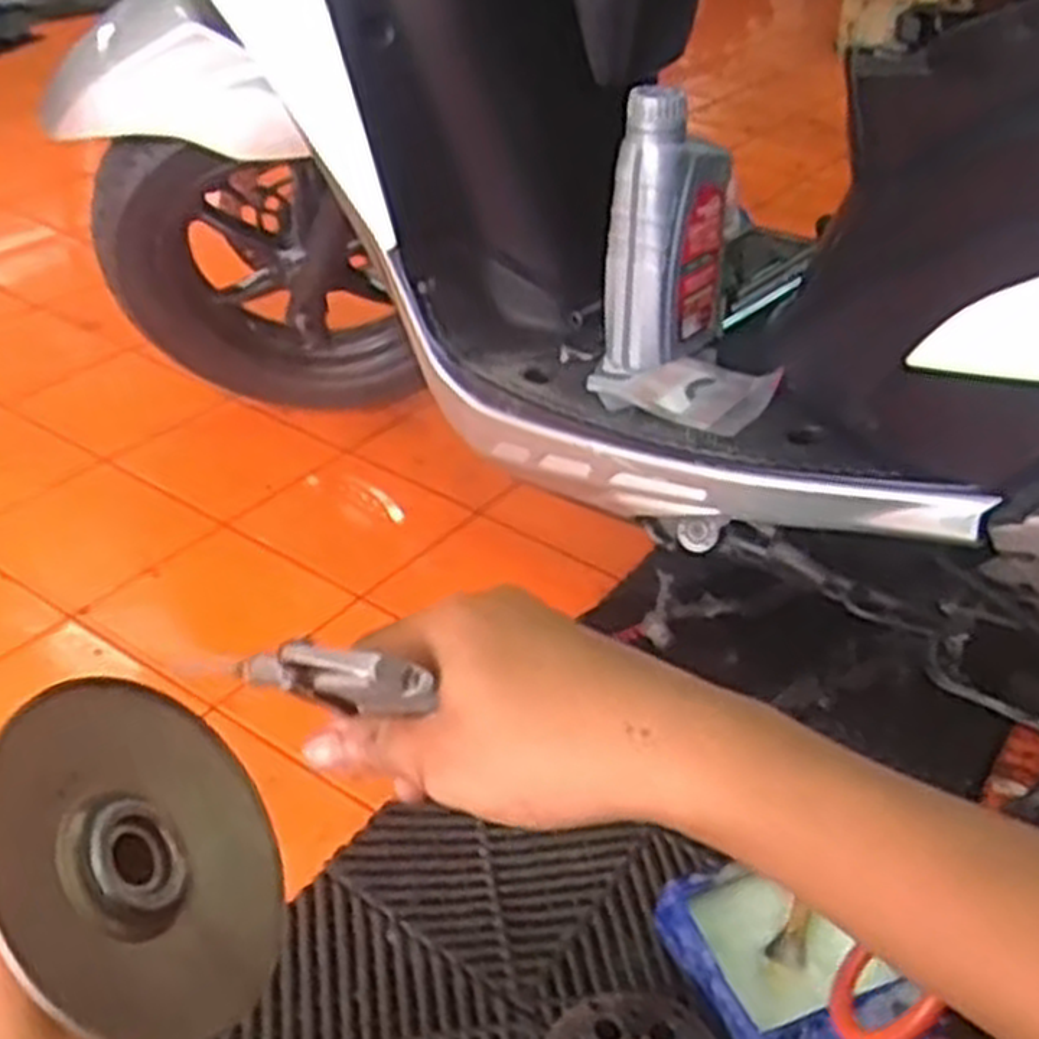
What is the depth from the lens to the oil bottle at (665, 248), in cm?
92.7
